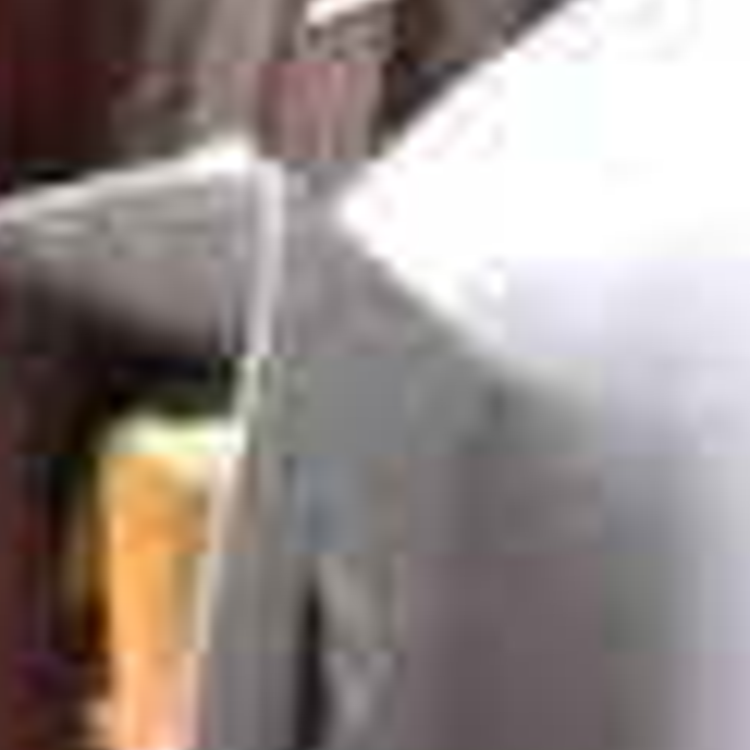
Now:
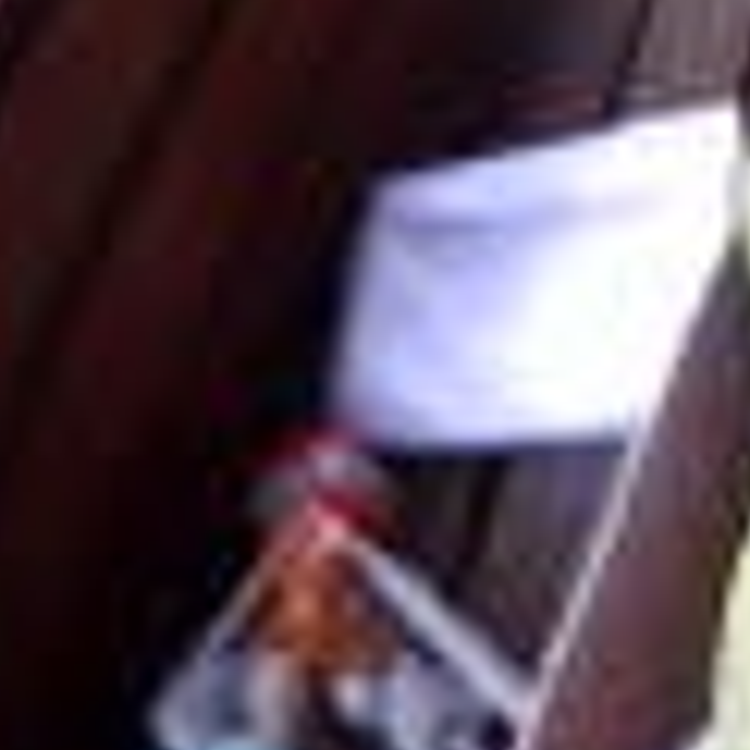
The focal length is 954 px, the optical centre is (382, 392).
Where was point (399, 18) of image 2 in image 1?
out of view
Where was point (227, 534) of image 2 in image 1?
out of view
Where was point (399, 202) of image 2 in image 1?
out of view
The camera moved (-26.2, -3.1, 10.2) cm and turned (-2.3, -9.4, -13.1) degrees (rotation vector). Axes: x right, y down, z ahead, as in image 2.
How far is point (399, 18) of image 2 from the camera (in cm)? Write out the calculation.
Match in image 1: out of view, so can't triangulate
Depth: about 121.7 cm
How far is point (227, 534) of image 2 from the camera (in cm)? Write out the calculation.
Match in image 1: out of view, so can't triangulate
Depth: about 111.4 cm
